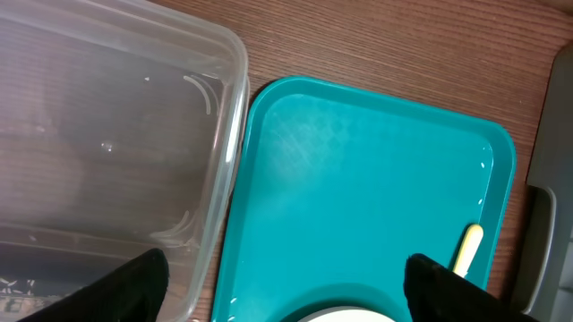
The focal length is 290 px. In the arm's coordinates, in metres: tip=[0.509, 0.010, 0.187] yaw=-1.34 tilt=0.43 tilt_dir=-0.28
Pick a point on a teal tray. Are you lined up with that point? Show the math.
Teal tray: pixel (374, 170)
Where the gripper would land: (242, 181)
Gap right in the image ≈ 0.136 m
Gap up in the image ≈ 0.008 m
Image right, in the arm's axes = (cos(yaw), sin(yaw)) = (cos(-1.34), sin(-1.34)) = (0.229, -0.973)
Image up, in the arm's axes = (-sin(yaw), cos(yaw)) = (0.973, 0.229)
Move = gap right · image right + gap up · image up = 0.136 · (0.229, -0.973) + 0.008 · (0.973, 0.229) = (0.039, -0.130) m
Target = tip + move = (0.509, 0.010) + (0.039, -0.130) = (0.548, -0.120) m
Distance to move = √(0.039² + (-0.130)²) = 0.136 m
Lined up (within 0.02 m)? 0.136 ≥ 0.02, so no
